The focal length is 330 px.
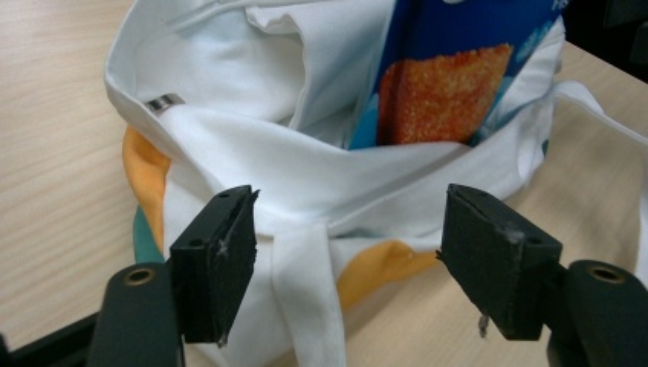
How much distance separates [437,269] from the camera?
19.7 cm

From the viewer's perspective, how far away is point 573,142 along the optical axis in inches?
11.81

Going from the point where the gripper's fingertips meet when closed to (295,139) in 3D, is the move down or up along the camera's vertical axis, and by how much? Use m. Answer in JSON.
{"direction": "up", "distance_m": 0.033}

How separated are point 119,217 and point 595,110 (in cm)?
42.8

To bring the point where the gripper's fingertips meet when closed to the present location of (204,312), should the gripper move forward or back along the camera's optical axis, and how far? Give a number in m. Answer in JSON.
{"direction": "back", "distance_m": 0.042}

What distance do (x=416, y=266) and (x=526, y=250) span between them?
0.125 m

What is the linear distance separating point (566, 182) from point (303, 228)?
0.736 ft

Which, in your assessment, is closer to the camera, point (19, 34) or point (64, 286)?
point (64, 286)

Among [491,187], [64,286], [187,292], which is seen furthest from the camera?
[491,187]

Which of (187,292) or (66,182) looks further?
(66,182)

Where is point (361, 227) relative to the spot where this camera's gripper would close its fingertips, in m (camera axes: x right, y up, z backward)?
(0.012, -0.017, -0.075)

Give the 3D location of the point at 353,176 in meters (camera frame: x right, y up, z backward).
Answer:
(0.017, 0.004, -0.194)

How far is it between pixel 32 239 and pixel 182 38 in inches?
7.04

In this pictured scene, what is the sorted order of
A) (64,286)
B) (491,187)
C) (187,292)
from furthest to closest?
(491,187), (64,286), (187,292)

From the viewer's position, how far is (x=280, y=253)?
17.0cm

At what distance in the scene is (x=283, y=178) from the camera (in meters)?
0.194

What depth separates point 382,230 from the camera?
7.58 inches

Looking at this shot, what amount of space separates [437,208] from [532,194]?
0.104 meters

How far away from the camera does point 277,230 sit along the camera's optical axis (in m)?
0.181

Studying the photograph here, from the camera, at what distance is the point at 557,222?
0.237 meters

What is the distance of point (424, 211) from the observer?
0.196 meters

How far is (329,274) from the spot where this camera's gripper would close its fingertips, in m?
0.062

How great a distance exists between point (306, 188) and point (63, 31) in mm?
262

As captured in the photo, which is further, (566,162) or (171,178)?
(566,162)

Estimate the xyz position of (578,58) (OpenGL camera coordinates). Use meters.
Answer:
(0.316, 0.155, -0.409)

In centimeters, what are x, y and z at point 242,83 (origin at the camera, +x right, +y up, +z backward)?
(-6.3, 7.7, -25.3)

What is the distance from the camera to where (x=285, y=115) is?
24.6 cm
